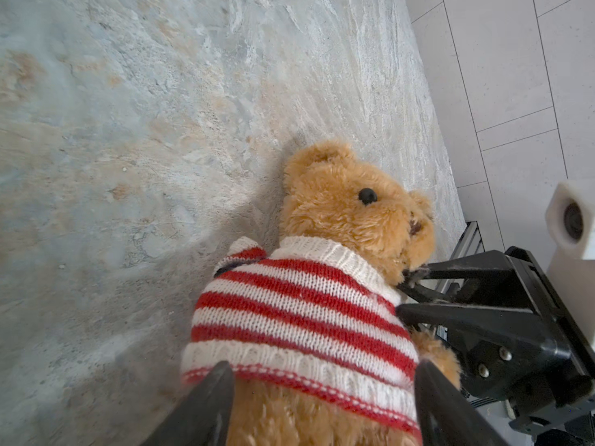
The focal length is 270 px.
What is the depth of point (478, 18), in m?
0.49
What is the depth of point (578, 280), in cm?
15.4
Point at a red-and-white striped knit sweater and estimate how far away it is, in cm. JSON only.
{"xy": [294, 315], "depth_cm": 12.8}
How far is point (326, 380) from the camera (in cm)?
11.3
